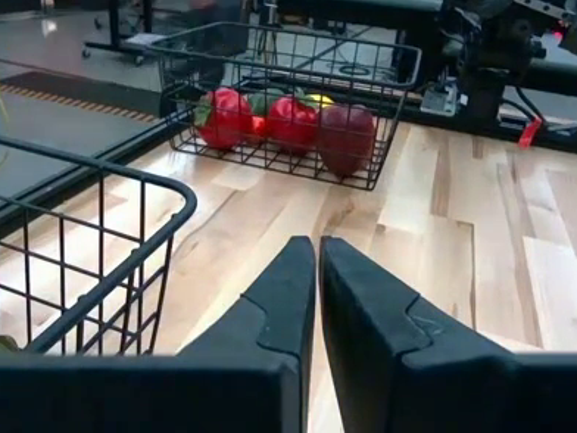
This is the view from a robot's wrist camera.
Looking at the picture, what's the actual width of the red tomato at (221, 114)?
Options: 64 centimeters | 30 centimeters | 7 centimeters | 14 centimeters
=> 7 centimeters
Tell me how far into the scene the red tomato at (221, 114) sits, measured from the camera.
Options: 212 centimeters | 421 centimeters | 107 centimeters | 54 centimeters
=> 54 centimeters
